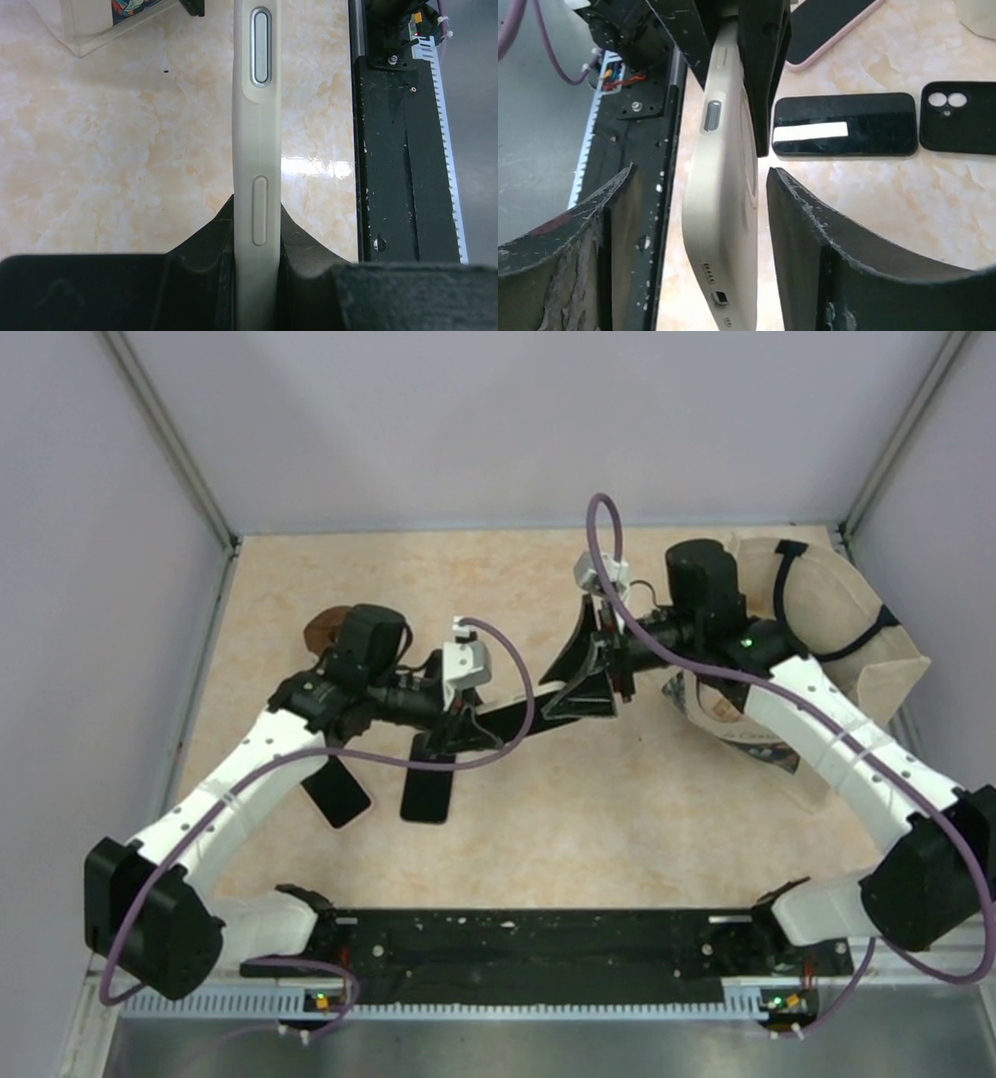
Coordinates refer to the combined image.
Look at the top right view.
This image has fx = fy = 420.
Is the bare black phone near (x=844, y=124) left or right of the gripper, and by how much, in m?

right: 0.142 m

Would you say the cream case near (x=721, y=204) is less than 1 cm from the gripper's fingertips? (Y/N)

N

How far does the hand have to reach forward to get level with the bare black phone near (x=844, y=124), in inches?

8.0 in

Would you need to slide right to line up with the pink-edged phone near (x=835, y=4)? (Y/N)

Y

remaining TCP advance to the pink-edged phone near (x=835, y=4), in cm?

36.6 cm

